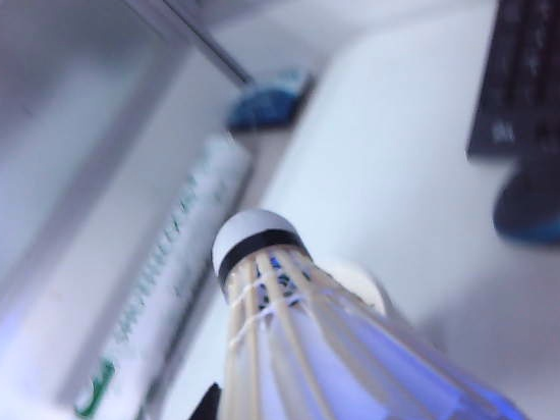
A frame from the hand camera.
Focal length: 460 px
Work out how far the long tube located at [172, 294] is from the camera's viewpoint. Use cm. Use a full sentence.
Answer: Relative to the camera, the long tube located at [172, 294] sits at a depth of 51.9 cm.
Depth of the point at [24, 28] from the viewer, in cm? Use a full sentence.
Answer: The estimated depth of the point at [24, 28] from the camera is 54.0 cm.
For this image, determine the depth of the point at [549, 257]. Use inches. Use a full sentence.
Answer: The point at [549, 257] lies at roughly 10.5 in from the camera.
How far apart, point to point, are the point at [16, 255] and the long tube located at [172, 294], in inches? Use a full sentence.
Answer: Measured in 3D, the distance from the point at [16, 255] to the long tube located at [172, 294] is 7.7 in.
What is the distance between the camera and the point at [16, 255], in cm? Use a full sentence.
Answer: From the lens, the point at [16, 255] is about 54.7 cm away.
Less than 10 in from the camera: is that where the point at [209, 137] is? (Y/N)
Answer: N
